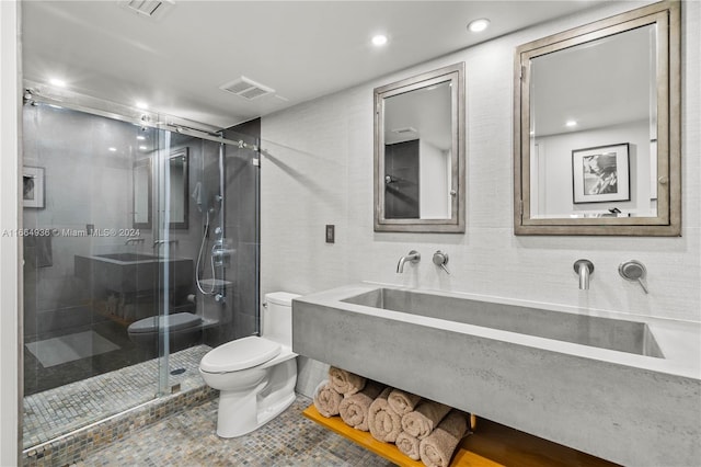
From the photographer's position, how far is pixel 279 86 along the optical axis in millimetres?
2172

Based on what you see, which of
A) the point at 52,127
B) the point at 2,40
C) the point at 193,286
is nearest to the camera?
the point at 2,40

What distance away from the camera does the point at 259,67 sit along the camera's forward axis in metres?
1.95

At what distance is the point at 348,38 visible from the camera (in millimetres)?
1654

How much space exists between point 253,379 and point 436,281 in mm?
1239

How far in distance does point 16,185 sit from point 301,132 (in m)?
1.62

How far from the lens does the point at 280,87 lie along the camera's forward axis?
7.18 ft

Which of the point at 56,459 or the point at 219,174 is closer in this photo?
the point at 56,459

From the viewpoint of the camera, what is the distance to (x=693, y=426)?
0.77 meters

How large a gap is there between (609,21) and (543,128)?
0.46 metres

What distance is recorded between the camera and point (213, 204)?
2.73 meters

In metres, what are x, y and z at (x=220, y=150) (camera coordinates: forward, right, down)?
(2.73, -1.08, -0.69)

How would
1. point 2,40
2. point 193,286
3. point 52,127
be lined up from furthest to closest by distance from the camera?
point 193,286
point 52,127
point 2,40

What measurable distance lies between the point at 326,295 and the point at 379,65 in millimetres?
1331

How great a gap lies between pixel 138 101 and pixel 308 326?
2178 mm

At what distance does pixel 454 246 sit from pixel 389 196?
0.49 metres

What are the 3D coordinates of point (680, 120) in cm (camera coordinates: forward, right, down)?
(122, 123, -42)

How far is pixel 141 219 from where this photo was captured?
2.29 metres

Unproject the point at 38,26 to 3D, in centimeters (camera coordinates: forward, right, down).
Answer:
(154, -146, -97)

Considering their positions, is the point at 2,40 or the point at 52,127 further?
the point at 52,127

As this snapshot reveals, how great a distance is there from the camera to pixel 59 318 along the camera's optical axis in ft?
6.83

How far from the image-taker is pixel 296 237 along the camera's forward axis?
2.51 metres
